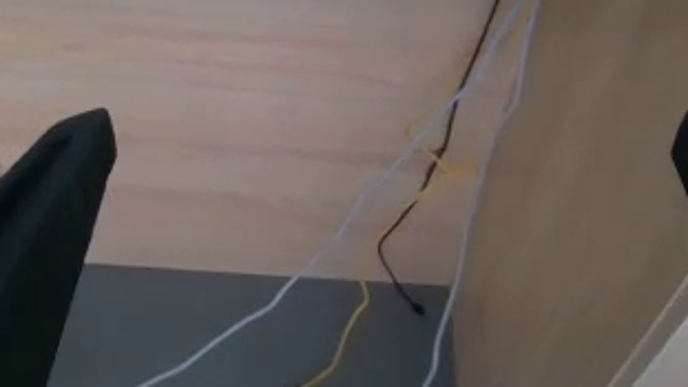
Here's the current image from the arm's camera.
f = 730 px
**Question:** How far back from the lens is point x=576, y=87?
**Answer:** 70.8 cm

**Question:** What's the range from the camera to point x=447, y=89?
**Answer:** 95.2 cm

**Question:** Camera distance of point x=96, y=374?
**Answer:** 115.0 cm

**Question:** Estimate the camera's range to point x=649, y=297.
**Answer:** 54.2 cm

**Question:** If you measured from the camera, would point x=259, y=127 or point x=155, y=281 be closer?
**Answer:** point x=259, y=127

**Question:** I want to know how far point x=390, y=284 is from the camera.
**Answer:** 127.0 cm

